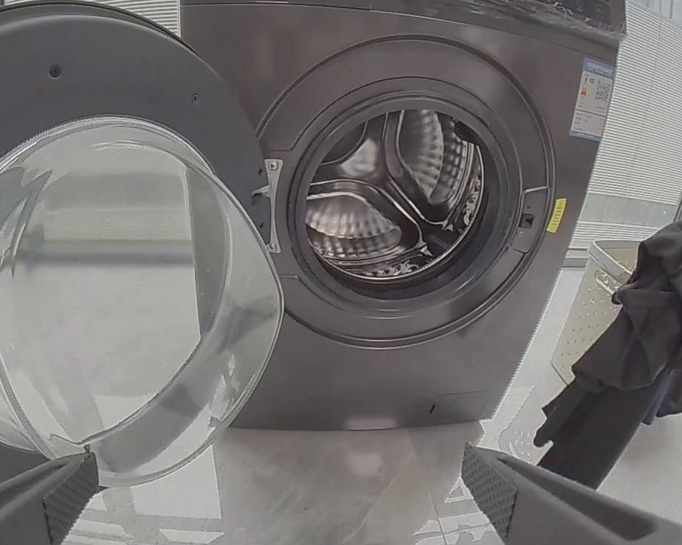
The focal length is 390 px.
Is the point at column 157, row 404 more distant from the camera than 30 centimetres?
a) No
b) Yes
b
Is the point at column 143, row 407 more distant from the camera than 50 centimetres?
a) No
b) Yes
a
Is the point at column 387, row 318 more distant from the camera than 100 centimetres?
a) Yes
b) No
b
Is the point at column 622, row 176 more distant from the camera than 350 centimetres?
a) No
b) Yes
a
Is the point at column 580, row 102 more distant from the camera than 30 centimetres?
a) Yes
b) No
a
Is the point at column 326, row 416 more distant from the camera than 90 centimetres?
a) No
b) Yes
a
